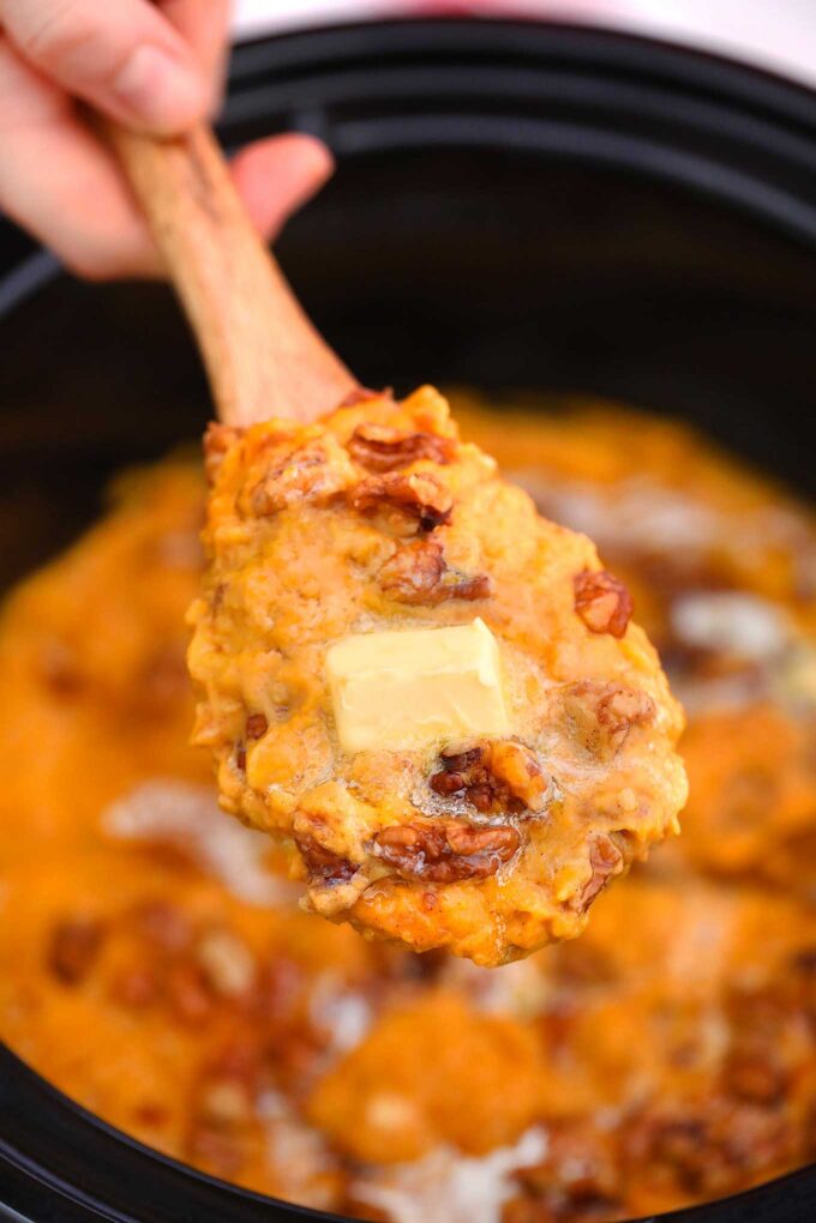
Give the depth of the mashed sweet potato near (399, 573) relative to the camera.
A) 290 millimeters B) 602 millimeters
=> A
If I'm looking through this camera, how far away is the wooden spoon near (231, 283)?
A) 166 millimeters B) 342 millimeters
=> B
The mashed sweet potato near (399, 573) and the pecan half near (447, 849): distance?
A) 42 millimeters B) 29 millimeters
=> A
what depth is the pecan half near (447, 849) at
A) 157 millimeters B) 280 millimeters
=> B
